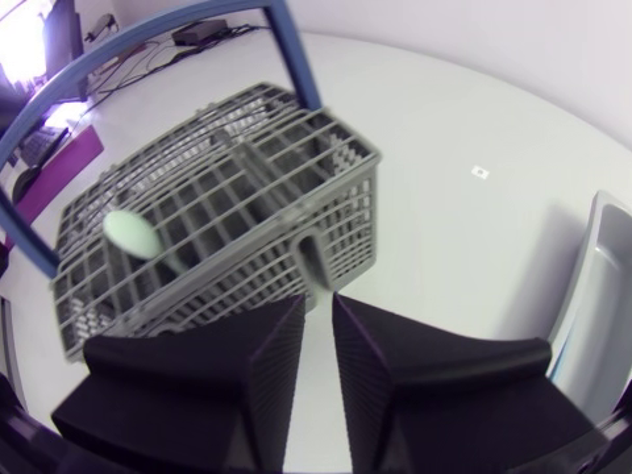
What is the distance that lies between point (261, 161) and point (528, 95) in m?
0.473

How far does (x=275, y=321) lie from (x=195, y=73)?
29.19 inches

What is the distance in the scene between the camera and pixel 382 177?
0.308 m

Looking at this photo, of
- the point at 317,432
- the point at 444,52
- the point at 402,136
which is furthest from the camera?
the point at 444,52

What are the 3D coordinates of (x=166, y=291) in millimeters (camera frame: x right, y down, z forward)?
(-70, 26, 127)

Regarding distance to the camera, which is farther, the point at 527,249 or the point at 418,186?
the point at 418,186

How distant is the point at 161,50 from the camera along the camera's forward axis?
0.895 metres

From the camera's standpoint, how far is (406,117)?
0.363 meters

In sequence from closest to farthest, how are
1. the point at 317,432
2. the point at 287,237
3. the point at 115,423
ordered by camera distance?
the point at 115,423, the point at 287,237, the point at 317,432

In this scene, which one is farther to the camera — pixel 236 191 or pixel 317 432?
pixel 317 432

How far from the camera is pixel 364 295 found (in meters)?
0.239

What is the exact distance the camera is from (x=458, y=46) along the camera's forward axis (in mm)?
422

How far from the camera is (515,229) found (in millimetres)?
243

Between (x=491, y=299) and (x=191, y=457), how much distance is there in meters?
0.247

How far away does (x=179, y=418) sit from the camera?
0.110 feet

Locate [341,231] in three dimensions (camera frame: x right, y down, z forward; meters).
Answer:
(0.017, -0.004, 0.193)

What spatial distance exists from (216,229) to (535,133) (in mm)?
413

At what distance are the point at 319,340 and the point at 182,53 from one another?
93.0 centimetres

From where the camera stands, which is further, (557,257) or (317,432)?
(557,257)

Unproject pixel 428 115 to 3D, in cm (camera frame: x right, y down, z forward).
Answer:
(15.2, -16.3, 36.0)

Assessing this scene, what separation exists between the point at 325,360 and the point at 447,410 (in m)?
0.189

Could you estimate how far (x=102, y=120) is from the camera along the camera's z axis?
0.600 m

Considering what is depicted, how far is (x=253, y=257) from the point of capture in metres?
0.145
